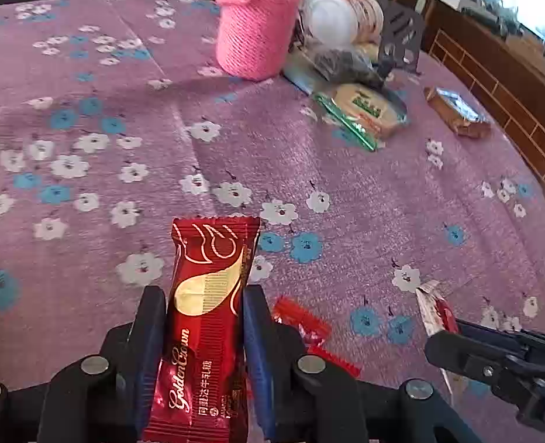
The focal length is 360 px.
the purple flowered tablecloth at [114, 124]/the brown wrapped bar at [456, 112] closer to camera = the purple flowered tablecloth
camera proximity the white jar at [342, 16] vs the round cracker pack at [366, 109] = the round cracker pack
the round cracker pack at [366, 109] to the purple flowered tablecloth at [114, 124] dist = 0.251 metres
depth at the spot at pixel [458, 226] = 0.308 metres
closer to viewer the spot at pixel [455, 225] vs the spot at pixel [169, 439] = the spot at pixel [169, 439]
range to the pink knit-sleeved thermos at [264, 13] = 0.305 metres
